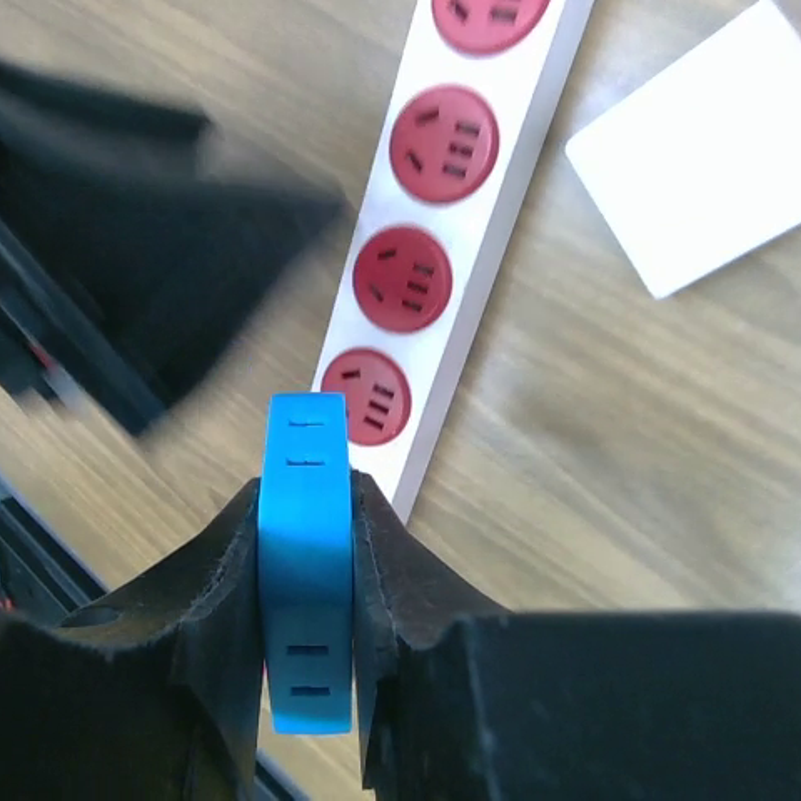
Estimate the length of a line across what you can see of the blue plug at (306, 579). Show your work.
Physical span ≈ 6.9 cm
Opposite edges: (306, 392), (306, 733)
Span in the image = 733 - 392 = 341 px
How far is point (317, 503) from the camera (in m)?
0.12
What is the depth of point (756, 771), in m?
0.03
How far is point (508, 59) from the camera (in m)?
0.19
